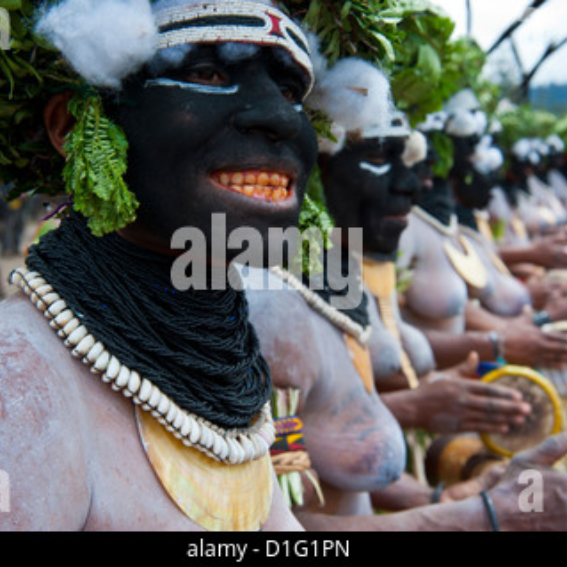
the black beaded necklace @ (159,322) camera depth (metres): 0.786
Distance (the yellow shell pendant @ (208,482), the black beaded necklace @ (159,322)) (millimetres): 125
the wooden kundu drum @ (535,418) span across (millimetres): 130
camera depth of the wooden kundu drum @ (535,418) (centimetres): 157.6
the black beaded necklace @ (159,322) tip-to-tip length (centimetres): 20.7
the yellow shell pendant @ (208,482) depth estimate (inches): 31.0
